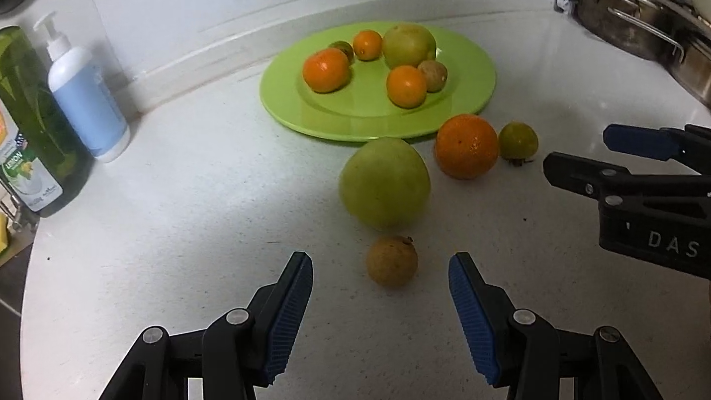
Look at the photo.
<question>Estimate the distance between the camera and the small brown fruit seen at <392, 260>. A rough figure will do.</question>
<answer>14 cm.</answer>
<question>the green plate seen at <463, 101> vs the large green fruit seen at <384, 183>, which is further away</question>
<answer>The green plate.</answer>
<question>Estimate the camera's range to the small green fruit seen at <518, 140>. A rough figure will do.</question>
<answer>19 cm.</answer>
